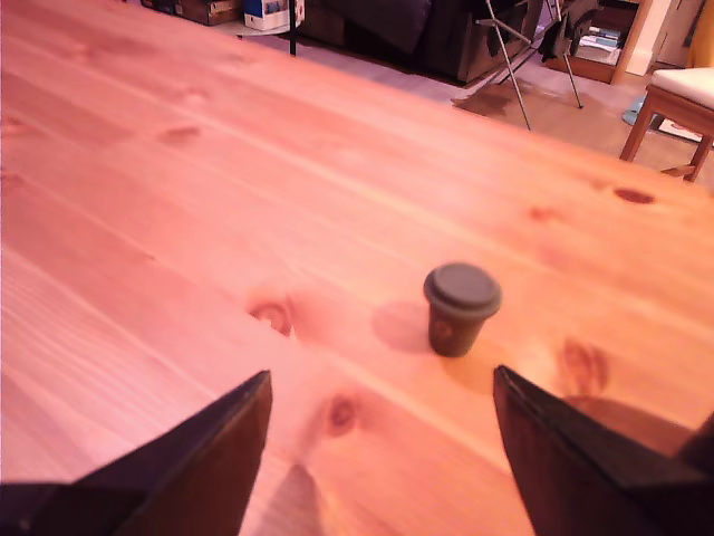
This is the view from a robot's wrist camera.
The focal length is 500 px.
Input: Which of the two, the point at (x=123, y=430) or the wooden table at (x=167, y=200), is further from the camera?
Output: The wooden table at (x=167, y=200)
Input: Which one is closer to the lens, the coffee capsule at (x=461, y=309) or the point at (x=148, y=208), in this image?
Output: The coffee capsule at (x=461, y=309)
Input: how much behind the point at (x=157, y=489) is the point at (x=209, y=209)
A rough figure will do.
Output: 26 centimetres
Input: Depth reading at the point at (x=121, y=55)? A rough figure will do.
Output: 55 centimetres
